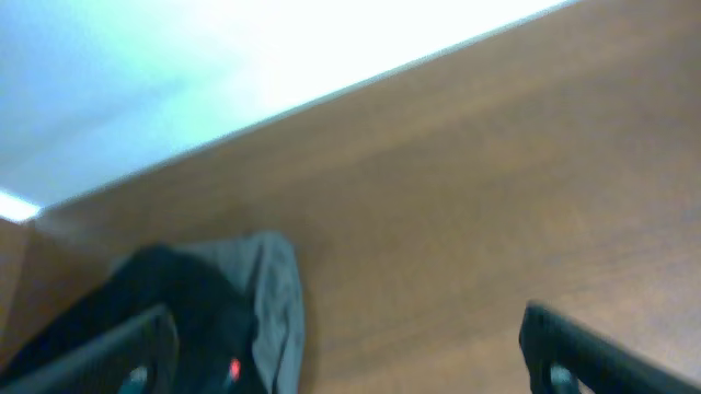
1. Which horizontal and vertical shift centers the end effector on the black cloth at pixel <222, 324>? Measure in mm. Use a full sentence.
To center the black cloth at pixel <222, 324> on the tool axis, the gripper moves 136 mm left and 213 mm down.
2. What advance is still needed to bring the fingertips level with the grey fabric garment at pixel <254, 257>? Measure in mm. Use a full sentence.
Only counting the approach direction, the grey fabric garment at pixel <254, 257> is forward of the fingertip plane by 291 mm.
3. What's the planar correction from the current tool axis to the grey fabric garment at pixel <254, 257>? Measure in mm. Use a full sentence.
The alignment correction needed for the grey fabric garment at pixel <254, 257> in the tool frame is 120 mm left and 188 mm down.
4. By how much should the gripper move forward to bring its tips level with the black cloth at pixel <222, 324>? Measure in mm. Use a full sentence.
Along where the gripper points, the separation between its tips and the black cloth at pixel <222, 324> is 206 mm.
